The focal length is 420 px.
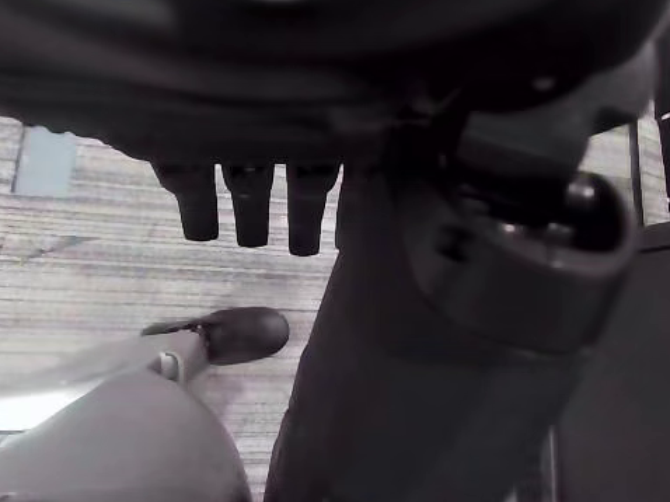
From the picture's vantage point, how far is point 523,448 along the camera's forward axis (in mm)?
69

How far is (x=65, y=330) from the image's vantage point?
490 mm

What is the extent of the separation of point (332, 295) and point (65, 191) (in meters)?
0.547

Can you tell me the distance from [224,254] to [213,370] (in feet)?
0.501

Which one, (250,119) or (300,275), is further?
(300,275)

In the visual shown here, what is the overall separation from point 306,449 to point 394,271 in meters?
0.043

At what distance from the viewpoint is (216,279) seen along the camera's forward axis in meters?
0.551

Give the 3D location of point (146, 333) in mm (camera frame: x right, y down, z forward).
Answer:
(-238, 104, 520)

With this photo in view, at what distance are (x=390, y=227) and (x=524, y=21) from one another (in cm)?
2.9

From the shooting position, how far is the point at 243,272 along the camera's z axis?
561 millimetres

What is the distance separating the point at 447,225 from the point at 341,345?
1.17 inches

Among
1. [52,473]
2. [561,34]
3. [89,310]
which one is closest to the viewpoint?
[561,34]

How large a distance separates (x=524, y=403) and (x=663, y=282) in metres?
0.306

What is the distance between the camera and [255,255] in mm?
567

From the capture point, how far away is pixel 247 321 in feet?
1.733

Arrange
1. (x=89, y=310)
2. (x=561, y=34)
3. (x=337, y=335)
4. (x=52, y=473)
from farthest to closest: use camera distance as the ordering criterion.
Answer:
(x=89, y=310) → (x=52, y=473) → (x=337, y=335) → (x=561, y=34)

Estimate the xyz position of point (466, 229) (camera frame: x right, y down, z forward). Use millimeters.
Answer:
(16, -3, 55)

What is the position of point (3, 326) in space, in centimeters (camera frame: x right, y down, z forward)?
(-38.9, 8.8, 47.1)

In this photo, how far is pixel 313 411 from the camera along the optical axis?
0.082 m

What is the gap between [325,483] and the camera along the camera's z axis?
0.268 feet

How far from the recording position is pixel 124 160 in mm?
527

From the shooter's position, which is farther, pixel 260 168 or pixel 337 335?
pixel 260 168
